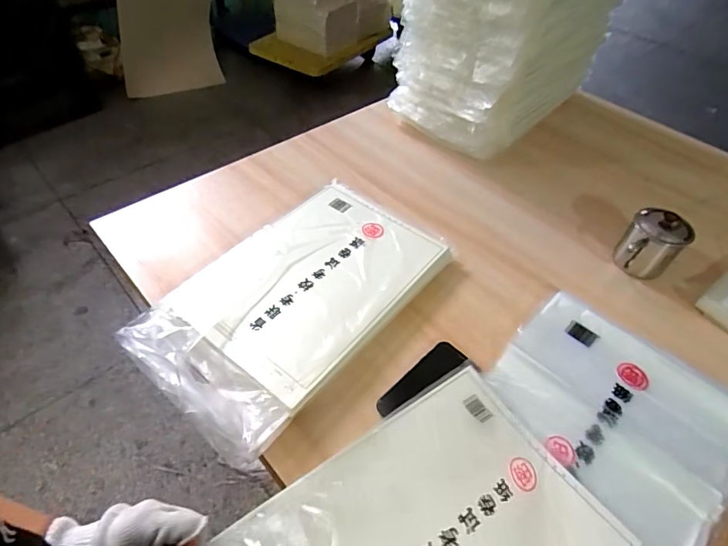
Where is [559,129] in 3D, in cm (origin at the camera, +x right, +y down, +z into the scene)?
(44.7, -32.9, 101.9)

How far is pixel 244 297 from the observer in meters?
0.67

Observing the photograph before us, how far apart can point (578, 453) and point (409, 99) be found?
0.80 metres

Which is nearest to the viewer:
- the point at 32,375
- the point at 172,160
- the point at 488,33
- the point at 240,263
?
the point at 240,263

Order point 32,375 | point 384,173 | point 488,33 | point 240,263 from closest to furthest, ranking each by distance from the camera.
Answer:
point 240,263, point 488,33, point 384,173, point 32,375

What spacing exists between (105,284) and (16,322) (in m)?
0.31

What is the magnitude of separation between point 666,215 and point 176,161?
2.24 m

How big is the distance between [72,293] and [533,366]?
5.857ft

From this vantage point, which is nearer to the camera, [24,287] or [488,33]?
[488,33]

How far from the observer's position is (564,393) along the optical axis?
60.7 centimetres

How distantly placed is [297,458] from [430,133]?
2.465 ft

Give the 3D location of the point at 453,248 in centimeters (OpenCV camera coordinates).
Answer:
(15.3, -4.2, 76.4)

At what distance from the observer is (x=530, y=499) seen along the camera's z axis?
49.0 centimetres

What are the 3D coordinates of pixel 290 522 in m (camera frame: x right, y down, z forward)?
(-0.069, 0.233, 0.416)

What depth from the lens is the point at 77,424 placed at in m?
1.38

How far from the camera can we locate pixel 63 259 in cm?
185.9

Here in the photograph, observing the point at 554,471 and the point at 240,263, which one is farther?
the point at 240,263

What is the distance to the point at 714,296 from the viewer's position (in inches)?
28.06

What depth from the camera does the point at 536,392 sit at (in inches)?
23.88

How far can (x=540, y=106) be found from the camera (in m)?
1.03

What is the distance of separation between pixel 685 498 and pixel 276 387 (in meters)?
0.50

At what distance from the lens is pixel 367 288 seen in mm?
692

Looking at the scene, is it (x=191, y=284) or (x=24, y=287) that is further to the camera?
(x=24, y=287)
